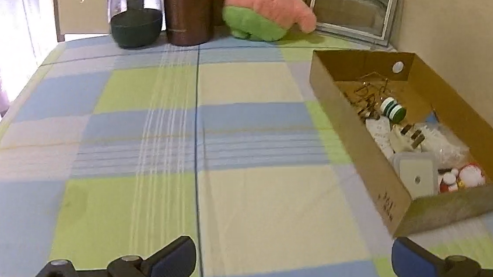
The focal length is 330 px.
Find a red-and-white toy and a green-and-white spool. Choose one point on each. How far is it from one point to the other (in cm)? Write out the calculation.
Red-and-white toy: pixel (470, 177), depth ≈ 37.0 cm
Green-and-white spool: pixel (392, 109), depth ≈ 49.2 cm
Difference in the image plane ≈ 12.2 cm
Depth difference = 49.2 - 37.0 = 12.2 cm
Distance = sqrt(difference in the image plane^2 + depth difference^2) = sqrt(12.2^2 + 12.2^2) = 17.3 cm
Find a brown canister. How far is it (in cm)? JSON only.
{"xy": [186, 1], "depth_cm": 59.2}
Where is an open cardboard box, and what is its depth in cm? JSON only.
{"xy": [400, 209], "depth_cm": 32.4}
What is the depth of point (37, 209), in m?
0.309
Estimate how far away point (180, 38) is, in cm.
64.0
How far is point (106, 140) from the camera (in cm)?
41.4
